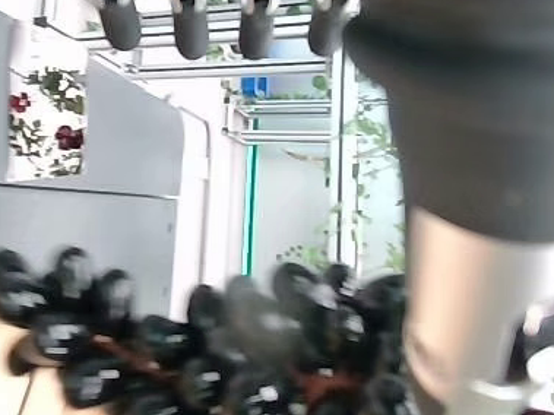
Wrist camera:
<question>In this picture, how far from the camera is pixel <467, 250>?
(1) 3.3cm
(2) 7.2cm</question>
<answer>2</answer>
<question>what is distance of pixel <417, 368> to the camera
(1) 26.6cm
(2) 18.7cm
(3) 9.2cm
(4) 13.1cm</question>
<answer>3</answer>
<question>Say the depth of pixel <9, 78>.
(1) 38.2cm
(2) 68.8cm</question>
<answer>1</answer>
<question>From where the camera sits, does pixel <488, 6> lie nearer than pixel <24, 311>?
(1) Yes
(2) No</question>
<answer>1</answer>
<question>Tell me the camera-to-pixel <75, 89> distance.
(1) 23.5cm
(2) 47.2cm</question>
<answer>2</answer>
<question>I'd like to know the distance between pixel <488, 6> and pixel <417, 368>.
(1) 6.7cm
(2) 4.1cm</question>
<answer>1</answer>
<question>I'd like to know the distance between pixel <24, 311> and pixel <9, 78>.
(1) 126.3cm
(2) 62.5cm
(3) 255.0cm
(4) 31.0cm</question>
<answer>4</answer>
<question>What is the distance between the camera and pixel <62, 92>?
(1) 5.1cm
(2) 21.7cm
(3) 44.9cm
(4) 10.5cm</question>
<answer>3</answer>
